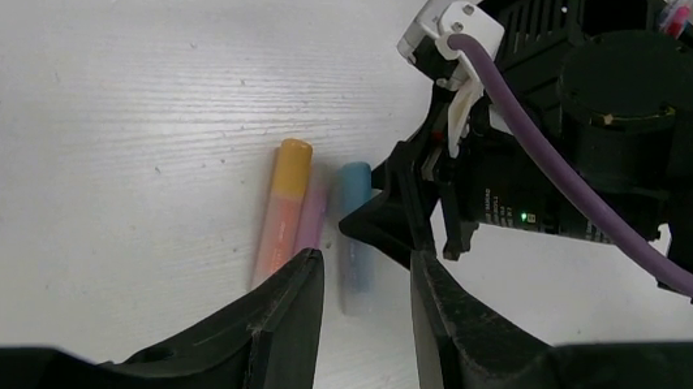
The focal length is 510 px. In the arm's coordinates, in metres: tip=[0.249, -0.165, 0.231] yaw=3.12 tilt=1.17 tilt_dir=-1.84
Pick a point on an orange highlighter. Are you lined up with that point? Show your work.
Orange highlighter: pixel (293, 163)
Going straight down, the gripper lands at: (210, 289)
Gap right in the picture ≈ 0.049 m
Gap up in the picture ≈ 0.089 m
Picture right, in the arm's axes = (cos(yaw), sin(yaw)) = (cos(3.12), sin(3.12)) = (-1.000, 0.022)
Picture up, in the arm's axes = (-sin(yaw), cos(yaw)) = (-0.022, -1.000)
Move = gap right × picture right + gap up × picture up = 0.049 × (-1.000, 0.022) + 0.089 × (-0.022, -1.000) = (-0.051, -0.088) m
Target = tip + move = (0.249, -0.165) + (-0.051, -0.088) = (0.198, -0.253) m
Length of the move = √((-0.051)² + (-0.088)²) = 0.102 m
Lined up (within 0.02 m)? 0.102 ≥ 0.02, so no
